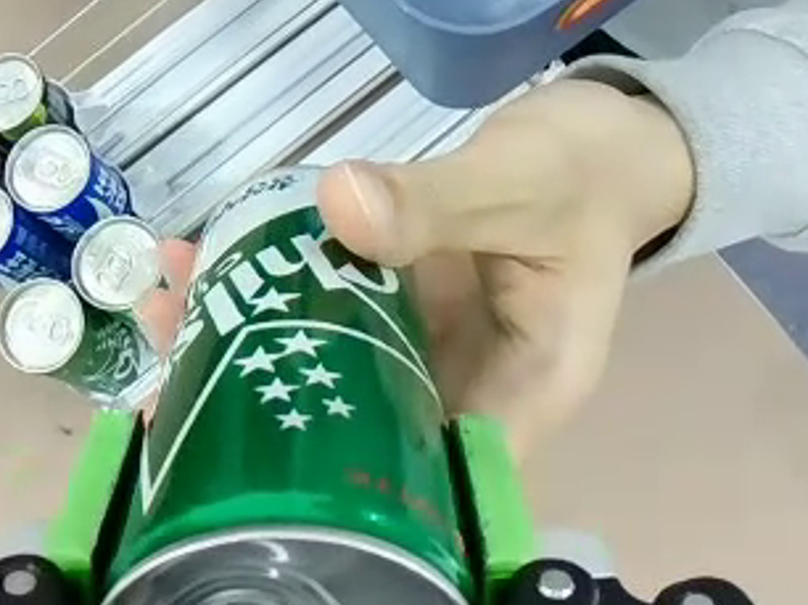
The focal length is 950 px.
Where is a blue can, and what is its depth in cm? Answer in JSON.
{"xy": [54, 175], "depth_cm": 52.4}
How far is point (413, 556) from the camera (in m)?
0.098
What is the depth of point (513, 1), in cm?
44.7
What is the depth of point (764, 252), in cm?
145.0
